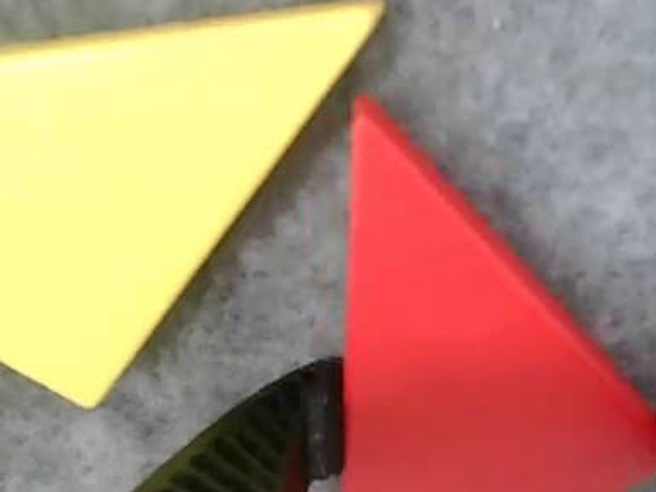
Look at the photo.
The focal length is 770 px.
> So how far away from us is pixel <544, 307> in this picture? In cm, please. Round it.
11cm
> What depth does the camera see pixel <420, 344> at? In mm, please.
110mm
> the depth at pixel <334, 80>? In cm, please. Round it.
10cm
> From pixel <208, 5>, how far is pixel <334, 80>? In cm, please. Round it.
2cm
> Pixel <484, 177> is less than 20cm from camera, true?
yes
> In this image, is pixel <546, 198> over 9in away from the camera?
no
